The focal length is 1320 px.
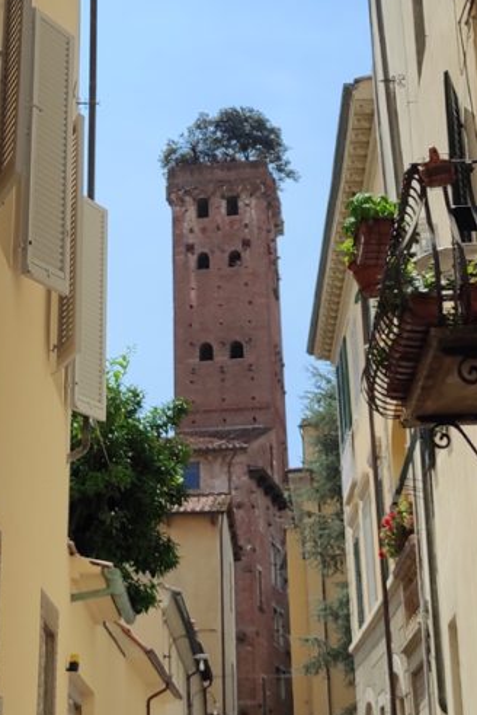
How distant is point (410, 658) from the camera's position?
53.2 feet

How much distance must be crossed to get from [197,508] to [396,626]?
80.7ft

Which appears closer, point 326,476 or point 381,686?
point 381,686

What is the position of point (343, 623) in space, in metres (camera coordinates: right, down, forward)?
(2.87, 7.24, 35.93)

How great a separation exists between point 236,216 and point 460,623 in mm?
57845

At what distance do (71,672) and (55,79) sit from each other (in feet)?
20.7

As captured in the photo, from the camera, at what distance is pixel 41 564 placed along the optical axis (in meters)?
10.1

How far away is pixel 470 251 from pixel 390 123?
801 cm

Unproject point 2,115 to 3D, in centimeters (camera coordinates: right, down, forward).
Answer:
(-143, -146, 798)

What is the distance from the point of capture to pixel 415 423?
7719 millimetres

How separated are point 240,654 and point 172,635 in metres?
23.6

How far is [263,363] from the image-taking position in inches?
2532

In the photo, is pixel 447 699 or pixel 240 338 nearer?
pixel 447 699

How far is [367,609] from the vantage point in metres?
22.2

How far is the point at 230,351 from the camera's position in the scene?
65066 millimetres

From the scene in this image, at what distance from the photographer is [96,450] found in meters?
19.1

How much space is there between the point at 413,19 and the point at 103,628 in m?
7.95

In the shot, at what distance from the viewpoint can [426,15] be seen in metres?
11.3

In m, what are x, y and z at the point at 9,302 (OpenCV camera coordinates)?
(-1.47, -0.35, 8.45)

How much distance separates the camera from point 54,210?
8.80m

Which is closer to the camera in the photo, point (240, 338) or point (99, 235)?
point (99, 235)

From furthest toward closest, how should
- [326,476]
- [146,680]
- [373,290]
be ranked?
[326,476] → [146,680] → [373,290]

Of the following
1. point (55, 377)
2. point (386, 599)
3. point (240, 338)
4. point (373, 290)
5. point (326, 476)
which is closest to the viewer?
point (373, 290)
